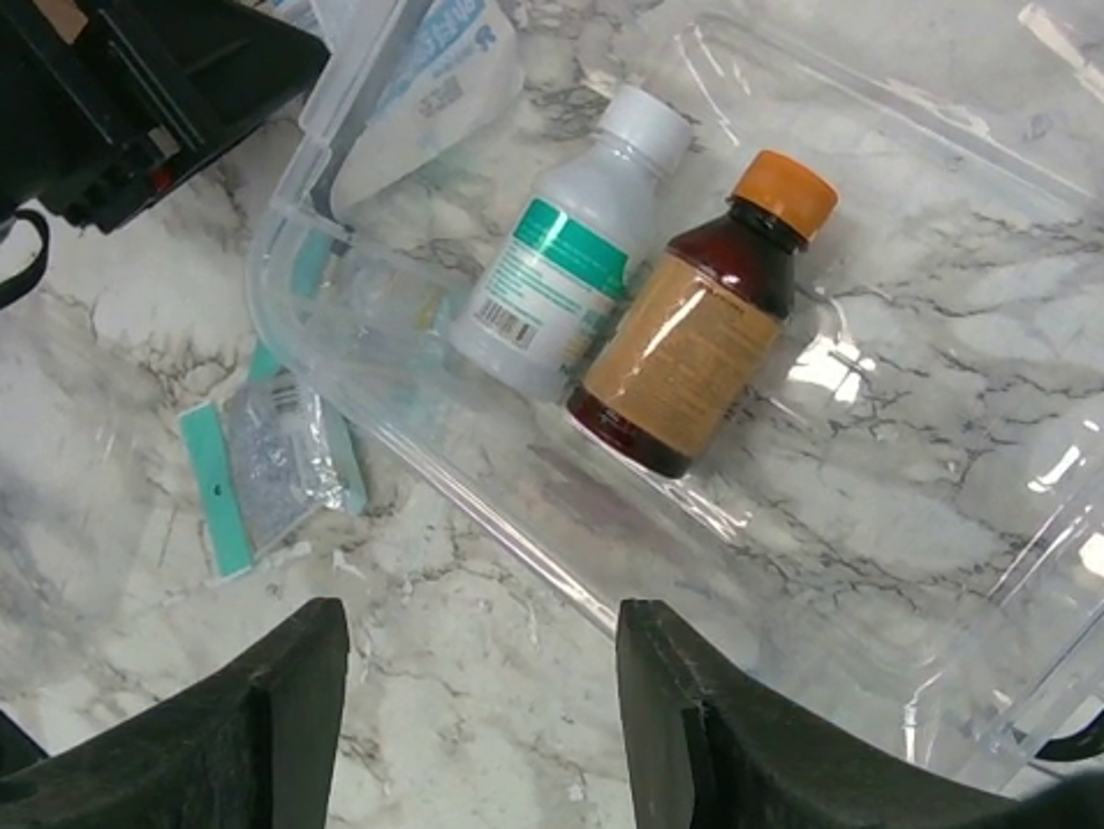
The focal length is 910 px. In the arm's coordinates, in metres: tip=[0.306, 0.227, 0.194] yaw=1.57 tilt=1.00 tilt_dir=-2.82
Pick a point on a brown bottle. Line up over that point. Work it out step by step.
Brown bottle: at (695, 334)
Where the gripper would land: (724, 574)
Gap right in the image ~ 0.004 m
Gap up in the image ~ 0.072 m
Image right, in the arm's axes = (cos(yaw), sin(yaw)) = (cos(1.57), sin(1.57)) = (0.001, 1.000)
Image up, in the arm's axes = (-sin(yaw), cos(yaw)) = (-1.000, 0.001)
Move = gap right * image right + gap up * image up = 0.004 * (0.001, 1.000) + 0.072 * (-1.000, 0.001) = (-0.072, 0.004) m
Target = tip + move = (0.306, 0.227) + (-0.072, 0.004) = (0.234, 0.231) m
Length of the move = sqrt((-0.072)**2 + 0.004**2) = 0.072 m
Lined up already (within 0.02 m)? 0.072 >= 0.02, so no
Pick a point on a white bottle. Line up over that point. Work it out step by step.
White bottle: at (542, 306)
Where the gripper would land: (724, 574)
Gap right in the image ~ -0.045 m
Gap up in the image ~ 0.086 m
Image right, in the arm's axes = (cos(yaw), sin(yaw)) = (cos(1.57), sin(1.57)) = (0.001, 1.000)
Image up, in the arm's axes = (-sin(yaw), cos(yaw)) = (-1.000, 0.001)
Move = gap right * image right + gap up * image up = -0.045 * (0.001, 1.000) + 0.086 * (-1.000, 0.001) = (-0.086, -0.045) m
Target = tip + move = (0.306, 0.227) + (-0.086, -0.045) = (0.220, 0.182) m
Length of the move = sqrt((-0.086)**2 + (-0.045)**2) = 0.097 m
Lined up already (within 0.02 m)? 0.097 >= 0.02, so no
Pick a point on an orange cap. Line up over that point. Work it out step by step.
Orange cap: at (778, 184)
Where the gripper would land: (724, 574)
Gap right in the image ~ 0.028 m
Gap up in the image ~ 0.115 m
Image right, in the arm's axes = (cos(yaw), sin(yaw)) = (cos(1.57), sin(1.57)) = (0.001, 1.000)
Image up, in the arm's axes = (-sin(yaw), cos(yaw)) = (-1.000, 0.001)
Move = gap right * image right + gap up * image up = 0.028 * (0.001, 1.000) + 0.115 * (-1.000, 0.001) = (-0.115, 0.028) m
Target = tip + move = (0.306, 0.227) + (-0.115, 0.028) = (0.191, 0.255) m
Length of the move = sqrt((-0.115)**2 + 0.028**2) = 0.118 m
Lined up already (within 0.02 m)? 0.118 >= 0.02, so no
